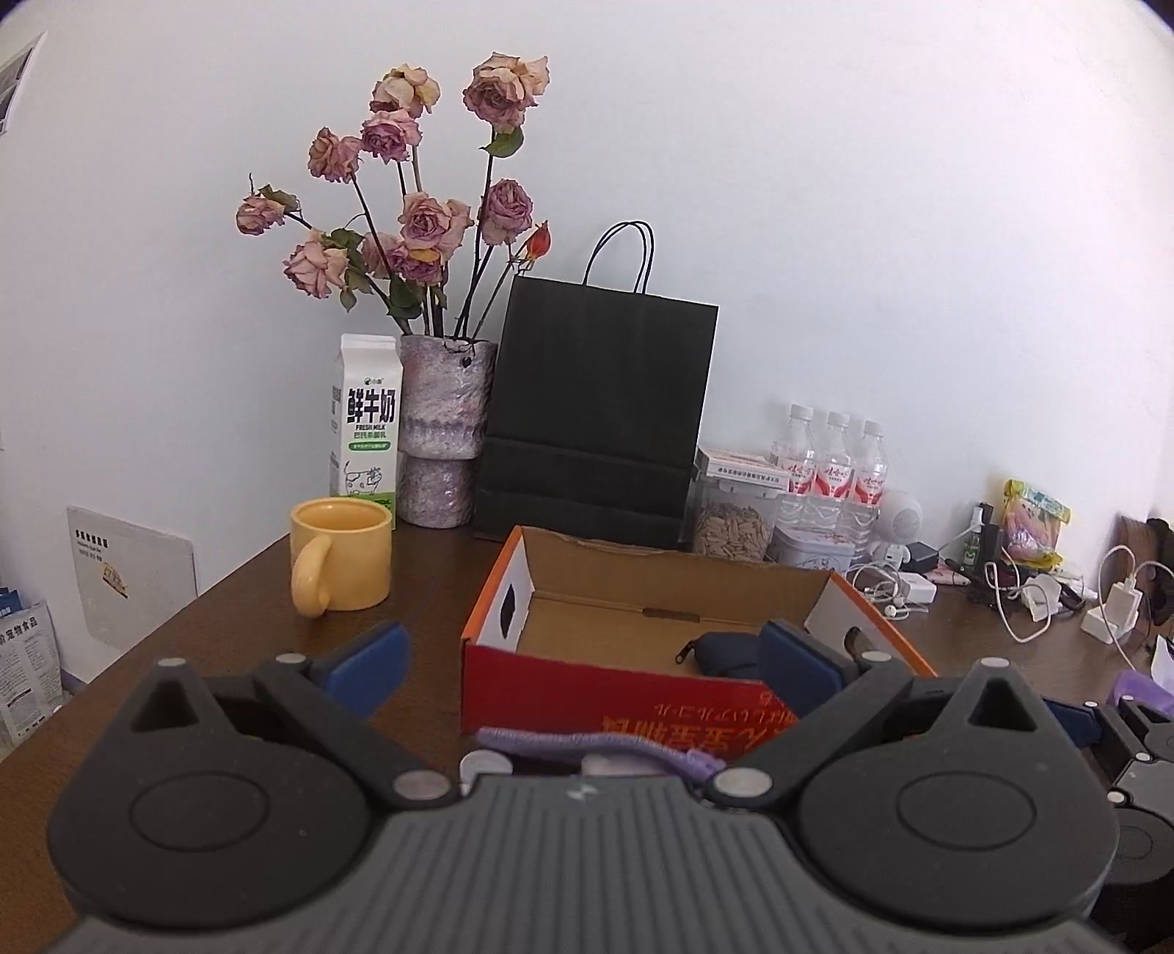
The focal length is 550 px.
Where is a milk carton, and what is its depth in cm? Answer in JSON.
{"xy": [365, 423], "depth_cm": 58.9}
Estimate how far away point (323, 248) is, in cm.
49.9
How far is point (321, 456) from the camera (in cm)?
77.1
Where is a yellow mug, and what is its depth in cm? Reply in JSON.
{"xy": [342, 552], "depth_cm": 42.2}
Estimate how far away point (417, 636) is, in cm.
42.5
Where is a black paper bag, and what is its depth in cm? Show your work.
Pixel: (599, 412)
Edge pixels: (497, 368), (702, 401)
Size in the image = √((702 - 497)² + (401 - 368)²) = 208 px
Actual size ≈ 24.7 cm
Depth = focal length × actual size / size in the image = 550 × 24.7 / 208 = 65.3 cm
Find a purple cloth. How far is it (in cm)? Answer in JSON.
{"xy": [595, 743], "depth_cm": 24.2}
